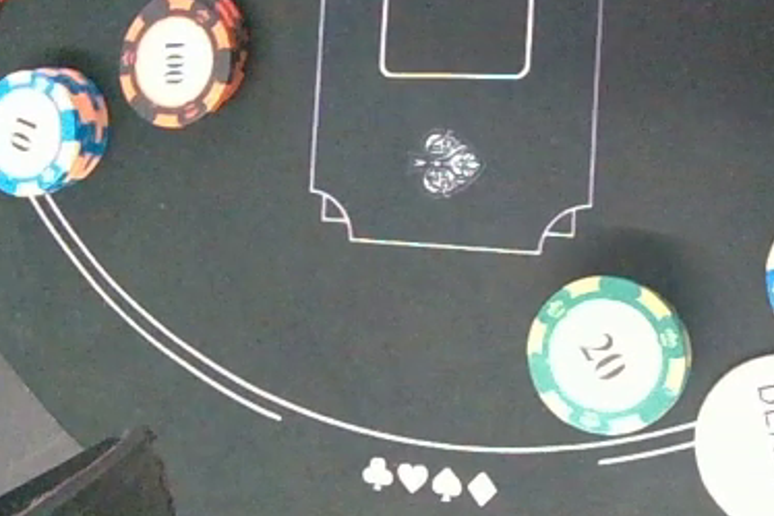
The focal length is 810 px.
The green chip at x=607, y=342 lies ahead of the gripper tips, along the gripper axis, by 9.6 centimetres.
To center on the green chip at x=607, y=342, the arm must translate right.
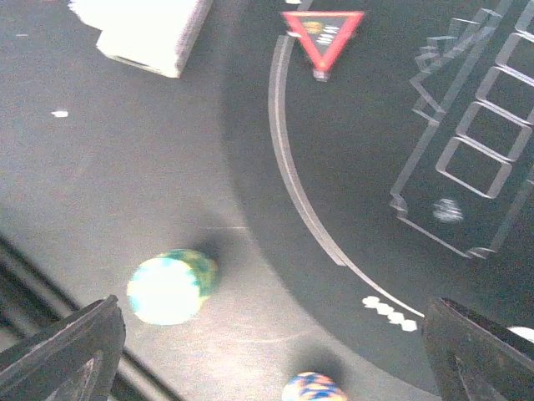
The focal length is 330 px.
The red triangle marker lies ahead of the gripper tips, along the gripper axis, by 23.6 centimetres.
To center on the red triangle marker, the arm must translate right.
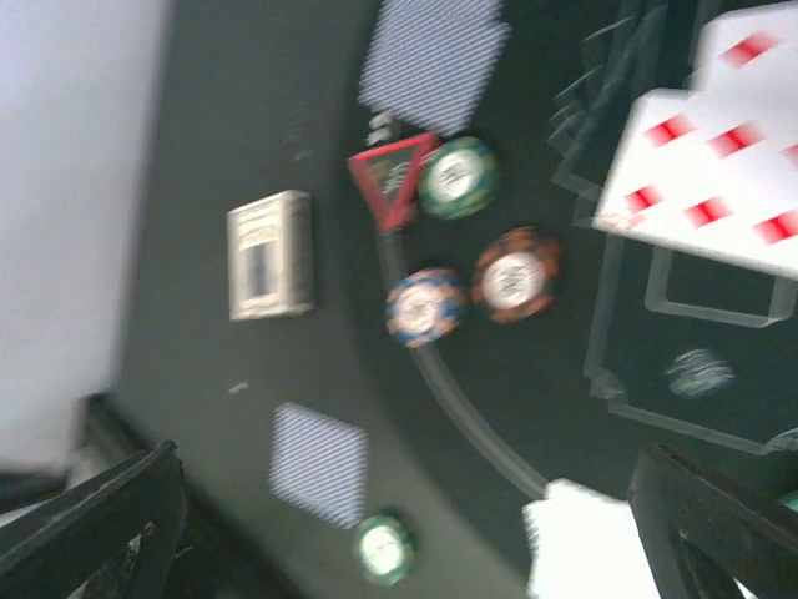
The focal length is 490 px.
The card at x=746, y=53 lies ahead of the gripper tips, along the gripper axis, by 15.3 centimetres.
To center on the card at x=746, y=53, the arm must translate right.
